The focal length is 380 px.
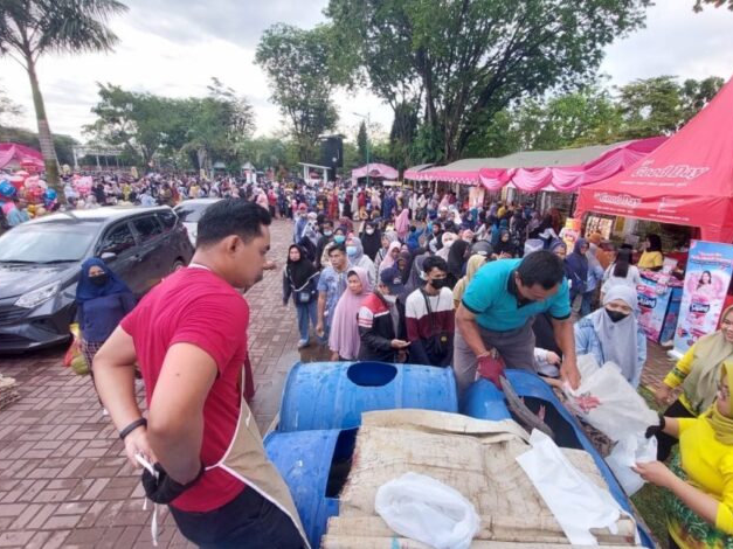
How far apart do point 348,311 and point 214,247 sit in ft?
9.37

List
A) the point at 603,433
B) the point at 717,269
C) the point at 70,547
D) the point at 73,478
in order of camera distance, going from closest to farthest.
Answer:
the point at 603,433
the point at 70,547
the point at 73,478
the point at 717,269

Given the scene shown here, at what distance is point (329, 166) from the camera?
4082 centimetres

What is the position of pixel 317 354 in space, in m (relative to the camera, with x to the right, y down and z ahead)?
(-0.68, 1.14, 5.55)

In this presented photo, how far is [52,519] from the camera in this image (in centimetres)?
300

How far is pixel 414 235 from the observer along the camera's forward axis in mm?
8580

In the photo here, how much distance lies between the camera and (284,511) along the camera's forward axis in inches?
55.4

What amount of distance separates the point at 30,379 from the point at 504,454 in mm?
5690

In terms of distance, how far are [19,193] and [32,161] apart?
252 inches

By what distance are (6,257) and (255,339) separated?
3621 mm

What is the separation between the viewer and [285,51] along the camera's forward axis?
37197mm

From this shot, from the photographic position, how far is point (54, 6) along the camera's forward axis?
1209 cm

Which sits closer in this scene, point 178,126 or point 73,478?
point 73,478

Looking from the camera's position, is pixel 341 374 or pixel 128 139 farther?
pixel 128 139

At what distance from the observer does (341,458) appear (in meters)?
2.31

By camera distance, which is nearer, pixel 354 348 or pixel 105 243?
pixel 354 348

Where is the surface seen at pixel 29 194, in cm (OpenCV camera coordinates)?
(-1234, -296, 1517)

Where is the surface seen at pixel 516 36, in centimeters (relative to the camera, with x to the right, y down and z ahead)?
(732, -1156, 1812)

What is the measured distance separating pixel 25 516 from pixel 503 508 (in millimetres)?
3522

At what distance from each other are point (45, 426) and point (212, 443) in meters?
4.05

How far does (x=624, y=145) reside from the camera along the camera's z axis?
723cm

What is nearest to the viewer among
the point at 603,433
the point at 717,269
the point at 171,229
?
the point at 603,433

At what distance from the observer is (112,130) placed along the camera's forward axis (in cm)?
5127
